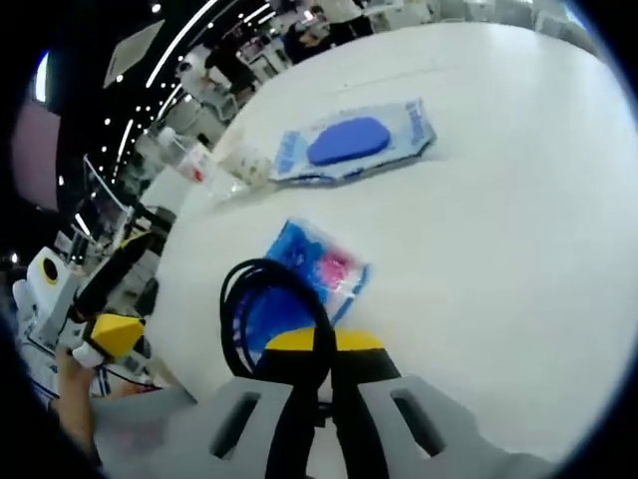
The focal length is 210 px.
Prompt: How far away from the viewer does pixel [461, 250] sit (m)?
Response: 0.134 m

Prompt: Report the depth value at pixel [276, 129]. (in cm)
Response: 40.0 cm

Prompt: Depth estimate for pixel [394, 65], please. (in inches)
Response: 12.7 in

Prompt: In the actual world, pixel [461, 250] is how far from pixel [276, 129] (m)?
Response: 0.409 m

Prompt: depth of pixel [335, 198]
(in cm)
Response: 22.2 cm

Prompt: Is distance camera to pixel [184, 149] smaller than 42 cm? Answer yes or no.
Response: yes

